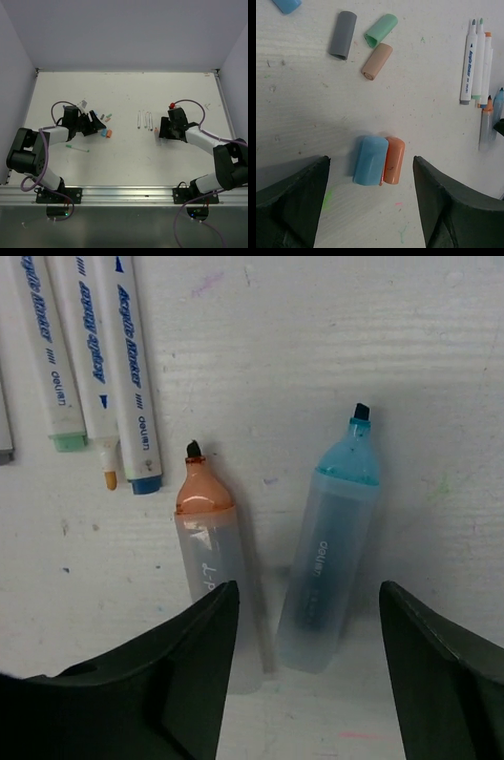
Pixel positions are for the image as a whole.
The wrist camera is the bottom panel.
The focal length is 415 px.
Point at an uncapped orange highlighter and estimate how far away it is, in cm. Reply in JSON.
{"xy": [211, 550], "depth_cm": 15.3}
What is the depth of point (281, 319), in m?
0.141
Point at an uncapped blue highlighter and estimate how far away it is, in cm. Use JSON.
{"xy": [329, 560], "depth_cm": 14.5}
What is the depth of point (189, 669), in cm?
8.9
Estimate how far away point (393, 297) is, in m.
0.133
